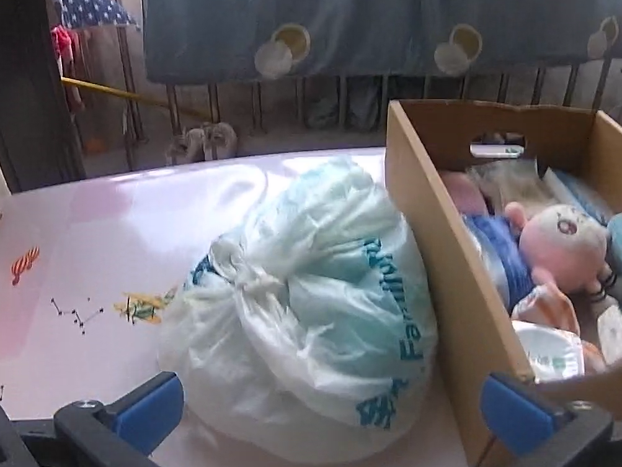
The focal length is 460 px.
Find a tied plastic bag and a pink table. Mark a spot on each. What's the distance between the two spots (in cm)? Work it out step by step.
Tied plastic bag: pixel (310, 317), depth ≈ 31.8 cm
Pink table: pixel (37, 317), depth ≈ 42.2 cm
Gap across the image ≈ 30.3 cm
Depth gap = 42.2 - 31.8 = 10.4 cm
Total distance = √(gap across the image² + depth gap²) = √(30.3² + 10.4²) = 32.0 cm
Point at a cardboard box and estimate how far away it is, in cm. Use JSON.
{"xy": [453, 274], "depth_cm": 31.6}
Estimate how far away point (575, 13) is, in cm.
131.7
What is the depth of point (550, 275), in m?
0.392
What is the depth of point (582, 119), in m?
0.523
